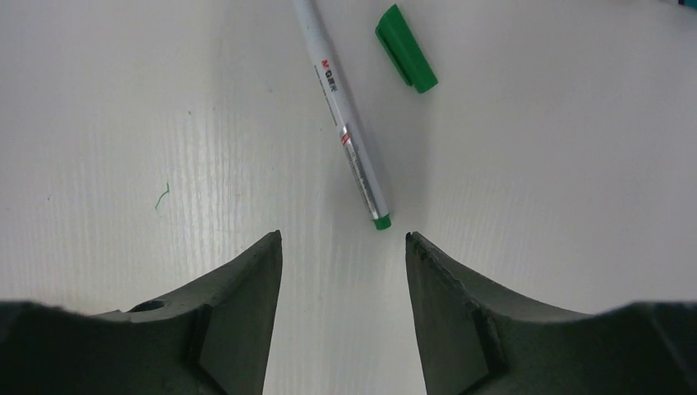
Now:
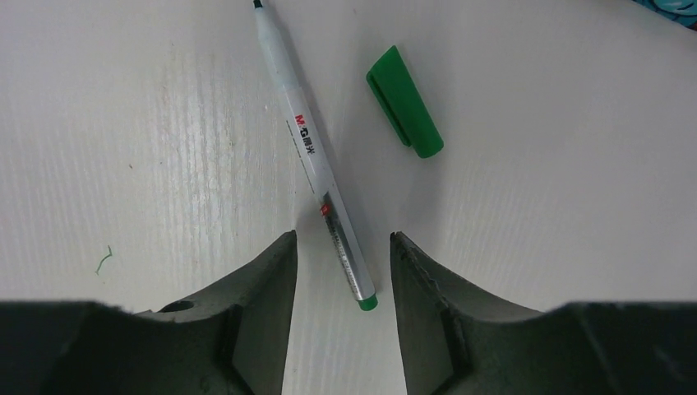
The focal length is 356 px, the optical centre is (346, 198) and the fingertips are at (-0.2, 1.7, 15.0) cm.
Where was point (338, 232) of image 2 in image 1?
[356, 157]
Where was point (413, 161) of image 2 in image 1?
[414, 98]
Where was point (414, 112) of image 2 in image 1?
[413, 54]
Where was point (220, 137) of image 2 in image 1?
[261, 87]
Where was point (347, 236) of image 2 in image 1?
[363, 163]
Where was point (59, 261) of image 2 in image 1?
[126, 198]
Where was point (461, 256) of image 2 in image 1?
[455, 180]
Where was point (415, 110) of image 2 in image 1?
[413, 53]
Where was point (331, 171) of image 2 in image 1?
[350, 109]
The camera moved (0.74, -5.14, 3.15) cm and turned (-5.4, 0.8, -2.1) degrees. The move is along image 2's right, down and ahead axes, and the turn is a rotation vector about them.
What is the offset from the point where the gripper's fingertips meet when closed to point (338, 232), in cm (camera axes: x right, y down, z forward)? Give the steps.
Same point in image 1: (356, 157)
Lens distortion: small
With the camera's turn undone = (356, 157) rotated by (5.4, -0.8, 2.1) degrees = (353, 123)
Parallax in y = 123 - 232 = -109 px
Pixels from centre = 123 - 198 = -75 px
Depth = (focal length × move down - pixels from centre × move ahead) / parallax = (356 × (-5.14) - (-75) × 3.15) / (-109) = (-1829.84 - (-236.25)) / (-109) = -1593.59 / (-109) = 14.6 cm
Right of the camera = (x - centre x) × depth / focal length = (338 - 346) × 14.6 / 356 = -0.3 cm
Down from the camera = (y - centre y) × depth / focal length = (232 - 198) × 14.6 / 356 = 1.4 cm
Offset = (right, down, depth) - fingertips = (-0.3, 1.4, 14.6) - (-0.2, 1.7, 15.0) = (-0.1, -0.3, -0.4) cm
Would the fingertips close on that exact spot? yes
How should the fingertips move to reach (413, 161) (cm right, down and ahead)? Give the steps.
Same point in image 1: (414, 98)
Lens distortion: small
With the camera's turn undone = (414, 98) rotated by (5.4, -0.8, 2.1) degrees = (415, 64)
Parallax in y = 64 - 161 = -97 px
Pixels from centre = 64 - 198 = -134 px
Depth = (focal length × move down - pixels from centre × move ahead) / parallax = (356 × (-5.14) - (-134) × 3.15) / (-97) = (-1829.84 - (-422.1)) / (-97) = -1407.74 / (-97) = 14.5 cm
Right of the camera = (x - centre x) × depth / focal length = (413 - 346) × 14.5 / 356 = 2.7 cm
Down from the camera = (y - centre y) × depth / focal length = (161 - 198) × 14.5 / 356 = -1.5 cm
Offset = (right, down, depth) - fingertips = (2.7, -1.5, 14.5) - (-0.2, 1.7, 15.0) = (2.9, -3.2, -0.5) cm
Would the fingertips close on that exact spot? no
